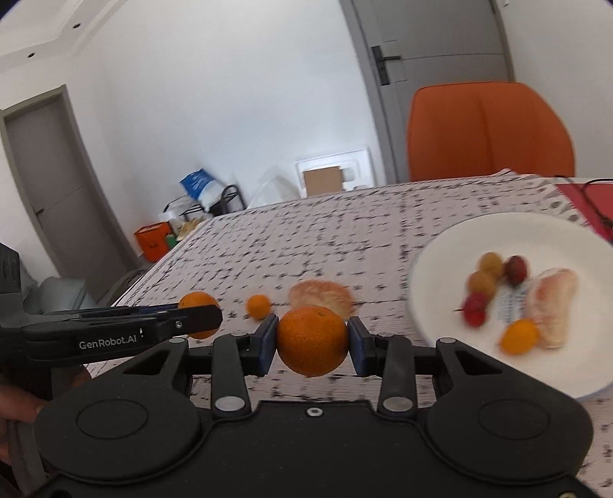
Figure out whether the point at (474, 444) or the point at (467, 124) is nearer the camera. Use a full sentence.
Answer:
Between the point at (474, 444) and the point at (467, 124), the nearer to the camera turns out to be the point at (474, 444).
How far into the scene is the point at (231, 174), counting from the camera, in metres? Use a full sentence.
Answer:
The camera's distance to the point at (231, 174) comes out to 1.91 m.
distance camera the point at (201, 208)
(in metres) Use a full sentence.
Answer:
In camera coordinates, the point at (201, 208) has a depth of 1.94 m.
How far does the point at (267, 104) lie from the point of view of this shot, in metres? Use a full sentence.
Answer:
The estimated depth of the point at (267, 104) from the camera is 1.58 m.
camera to the point at (210, 185) distance pls
(in metres) Use a full sentence.
Answer:
The point at (210, 185) is at a depth of 1.85 m.
Estimate depth: the point at (454, 188). (in metres) Use a full sentence.
Answer:
The camera sees the point at (454, 188) at a depth of 0.40 m.
